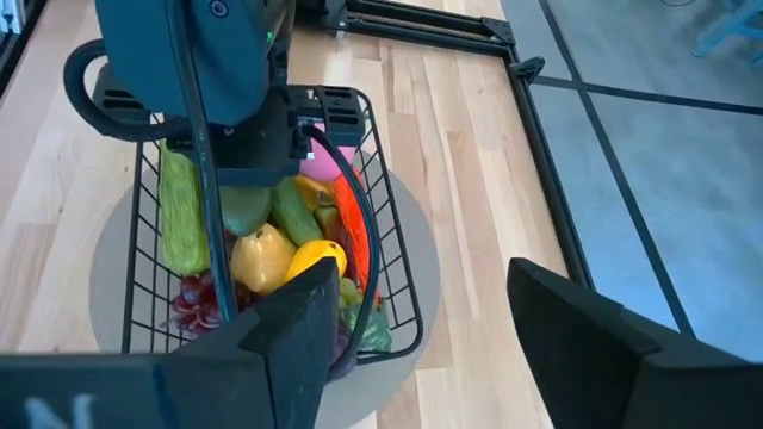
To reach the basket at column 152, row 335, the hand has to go left.
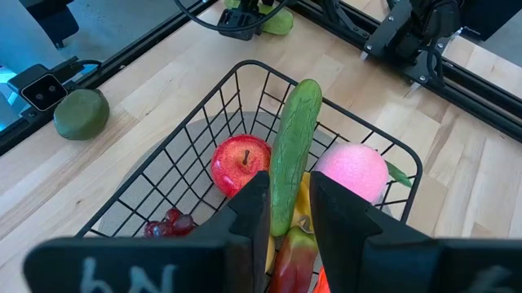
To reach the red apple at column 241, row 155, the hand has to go left.
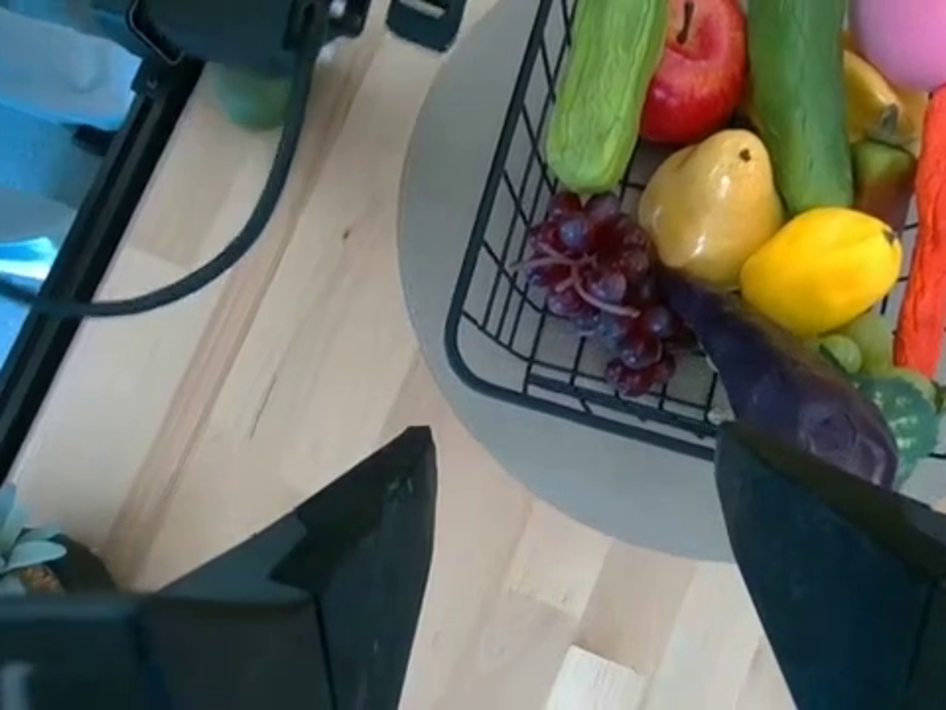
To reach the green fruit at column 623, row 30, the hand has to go right.
